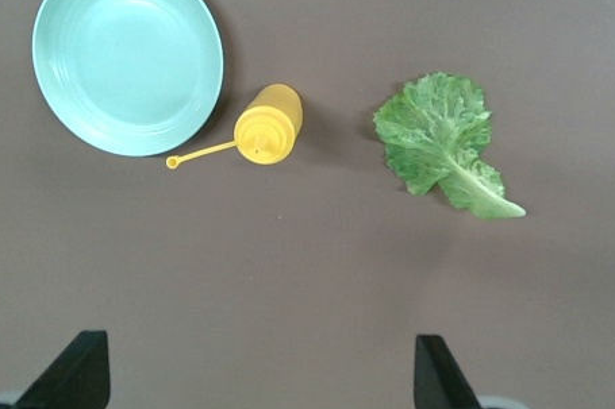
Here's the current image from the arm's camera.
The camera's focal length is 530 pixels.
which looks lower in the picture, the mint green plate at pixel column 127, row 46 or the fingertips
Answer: In the picture, the fingertips appear lower than the mint green plate at pixel column 127, row 46.
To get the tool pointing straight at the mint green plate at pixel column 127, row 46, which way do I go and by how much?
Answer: You'd go 16.4 centimetres left and 12.9 centimetres up.
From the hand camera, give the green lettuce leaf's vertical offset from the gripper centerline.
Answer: Approximately 4.4 centimetres up.
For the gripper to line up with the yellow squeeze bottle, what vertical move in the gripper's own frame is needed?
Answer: Around 5.5 centimetres up, I think.
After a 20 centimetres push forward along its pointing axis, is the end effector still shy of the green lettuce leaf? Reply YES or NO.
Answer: YES.
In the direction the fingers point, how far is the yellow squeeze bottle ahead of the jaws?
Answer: The yellow squeeze bottle: 24.8 centimetres.
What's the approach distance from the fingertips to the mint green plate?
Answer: About 39.4 centimetres.
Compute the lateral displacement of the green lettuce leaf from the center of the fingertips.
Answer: 14.7 centimetres right, roughly.
